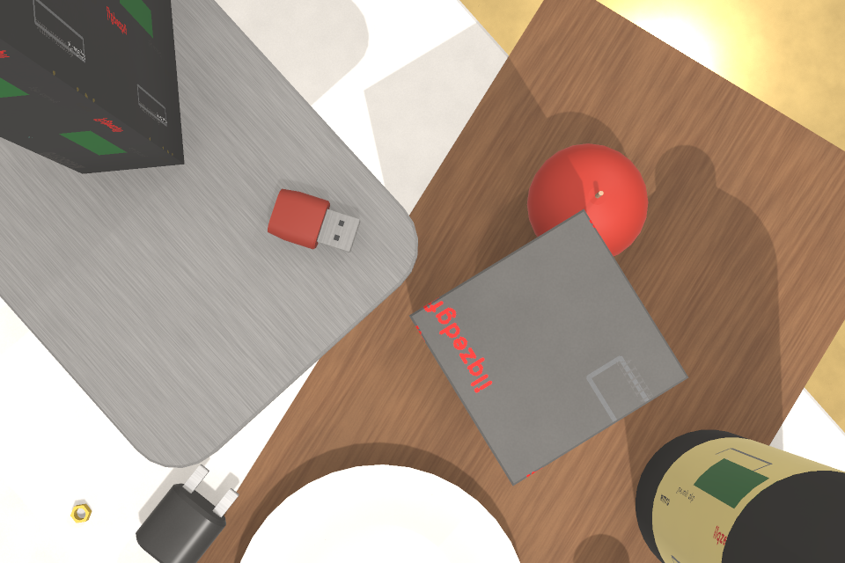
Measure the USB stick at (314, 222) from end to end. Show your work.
Actual span ≈ 3.0 cm
Opposite edges: (273, 209), (355, 236)
Span in pixels = √((355 − 273)² + (236 − 209)²) = 86 px
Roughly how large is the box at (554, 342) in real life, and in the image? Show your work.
Actual span ≈ 7.5 cm
Opposite edges: (460, 401), (635, 293)
Span in pixels = √((635 − 460)² + (401 − 293)²) = 206 px
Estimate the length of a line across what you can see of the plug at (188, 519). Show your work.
Actual span ≈ 3.7 cm
Opposite edges: (162, 498), (214, 539)
Span in pixels = √((214 − 162)² + (539 − 498)²) = 66 px
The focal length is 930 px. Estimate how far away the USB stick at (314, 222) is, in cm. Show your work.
Distance from the camera = focal length × actual span / span in pixels = 930 × 3.0 / 86 = 32.4 cm
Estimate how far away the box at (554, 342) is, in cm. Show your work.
Distance from the camera = focal length × actual span / span in pixels = 930 × 7.5 / 206 = 33.9 cm
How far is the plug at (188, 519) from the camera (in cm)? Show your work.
Distance from the camera = focal length × actual span / span in pixels = 930 × 3.7 / 66 = 52.1 cm
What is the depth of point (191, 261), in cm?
32.7
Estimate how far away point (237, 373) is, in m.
0.325
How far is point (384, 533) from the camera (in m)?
0.536
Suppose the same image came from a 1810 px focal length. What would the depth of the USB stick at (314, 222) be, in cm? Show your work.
Distance from the camera = focal length × actual span / span in pixels = 1810 × 3.0 / 86 = 63.1 cm
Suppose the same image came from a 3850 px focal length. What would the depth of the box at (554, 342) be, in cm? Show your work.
Distance from the camera = focal length × actual span / span in pixels = 3850 × 7.5 / 206 = 140.2 cm
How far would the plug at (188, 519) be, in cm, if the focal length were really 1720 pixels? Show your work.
Distance from the camera = focal length × actual span / span in pixels = 1720 × 3.7 / 66 = 96.4 cm
